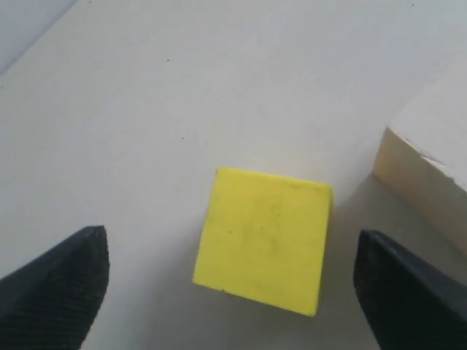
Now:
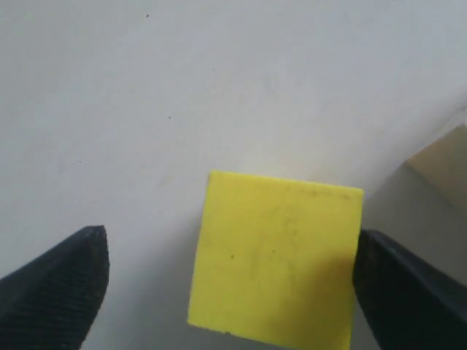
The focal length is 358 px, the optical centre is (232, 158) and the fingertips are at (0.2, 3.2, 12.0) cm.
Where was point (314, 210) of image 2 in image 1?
[294, 199]
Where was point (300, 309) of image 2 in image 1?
[280, 273]
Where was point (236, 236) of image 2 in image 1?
[233, 216]
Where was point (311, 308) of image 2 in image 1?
[288, 273]
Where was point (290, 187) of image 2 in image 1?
[276, 181]
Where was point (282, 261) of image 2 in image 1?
[268, 236]
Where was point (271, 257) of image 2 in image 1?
[259, 233]
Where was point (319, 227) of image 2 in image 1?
[298, 212]
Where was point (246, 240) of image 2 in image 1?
[241, 220]
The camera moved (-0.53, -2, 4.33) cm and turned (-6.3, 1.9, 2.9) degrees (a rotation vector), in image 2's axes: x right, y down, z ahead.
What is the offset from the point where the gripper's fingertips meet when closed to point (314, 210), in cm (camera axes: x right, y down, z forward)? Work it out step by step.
Match in image 1: (294, 199)
Lens distortion: small
Corrected for the turn = (294, 199) rotated by (6.3, -1.9, -2.9) degrees = (282, 157)
Parallax in y = 157 - 210 = -53 px
Pixels from centre = 157 - 158 = -1 px
Depth = (focal length * move down - pixels from centre * move ahead) / parallax = (358 * (-2) - (-1) * 4.33) / (-53) = (-716 - (-4.33)) / (-53) = -711.67 / (-53) = 13.4 cm
Right of the camera = (x - centre x) * depth / focal length = (314 - 232) * 13.4 / 358 = 3.1 cm
Down from the camera = (y - centre y) * depth / focal length = (210 - 158) * 13.4 / 358 = 1.9 cm
Offset = (right, down, depth) - fingertips = (3.1, 1.9, 13.4) - (0.2, 3.2, 12.0) = (2.9, -1.3, 1.4) cm
Would closing now pinch that exact spot? no
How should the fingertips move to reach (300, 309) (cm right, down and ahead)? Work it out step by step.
Match in image 1: (280, 273)
Lens distortion: small
Corrected for the turn = (280, 273) rotated by (6.3, -1.9, -2.9) degrees = (271, 228)
Parallax in y = 228 - 309 = -81 px
Pixels from centre = 228 - 158 = 70 px
Depth = (focal length * move down - pixels from centre * move ahead) / parallax = (358 * (-2) - 70 * 4.33) / (-81) = (-716 - 303.1) / (-81) = -1019.1 / (-81) = 12.6 cm
Right of the camera = (x - centre x) * depth / focal length = (300 - 232) * 12.6 / 358 = 2.4 cm
Down from the camera = (y - centre y) * depth / focal length = (309 - 158) * 12.6 / 358 = 5.3 cm
Offset = (right, down, depth) - fingertips = (2.4, 5.3, 12.6) - (0.2, 3.2, 12.0) = (2.2, 2.1, 0.6) cm
Would closing now pinch that exact spot? no
